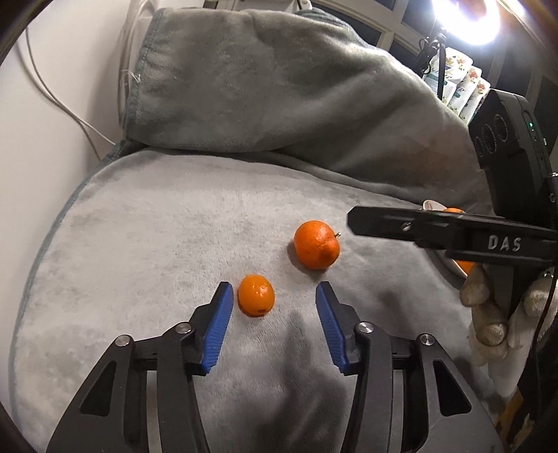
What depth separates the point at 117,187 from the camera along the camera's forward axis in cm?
17.4

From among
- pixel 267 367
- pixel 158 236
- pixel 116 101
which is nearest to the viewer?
pixel 267 367

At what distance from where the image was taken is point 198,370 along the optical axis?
60mm

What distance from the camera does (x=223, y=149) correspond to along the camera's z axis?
24.9cm

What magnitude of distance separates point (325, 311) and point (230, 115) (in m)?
0.227

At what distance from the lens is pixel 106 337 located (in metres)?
0.091

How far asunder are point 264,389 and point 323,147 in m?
0.285

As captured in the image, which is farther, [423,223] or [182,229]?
[182,229]

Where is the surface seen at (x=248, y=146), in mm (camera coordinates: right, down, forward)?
(-32, -105, 249)

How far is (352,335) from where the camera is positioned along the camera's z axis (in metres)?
0.070

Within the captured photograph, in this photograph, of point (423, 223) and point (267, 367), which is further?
point (267, 367)

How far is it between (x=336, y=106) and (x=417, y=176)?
216mm

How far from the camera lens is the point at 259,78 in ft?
0.645

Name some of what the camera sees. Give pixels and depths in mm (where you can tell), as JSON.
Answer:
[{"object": "ring lamp", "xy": [464, 17]}, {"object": "grey blanket", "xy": [157, 237], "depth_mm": 155}, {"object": "small tangerine", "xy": [255, 296], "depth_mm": 133}]

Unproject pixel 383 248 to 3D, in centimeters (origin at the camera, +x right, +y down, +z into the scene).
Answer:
(12.5, 1.9, 22.4)

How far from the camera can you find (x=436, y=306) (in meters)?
0.183

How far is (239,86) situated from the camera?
0.200m

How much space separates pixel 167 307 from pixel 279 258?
0.320 ft
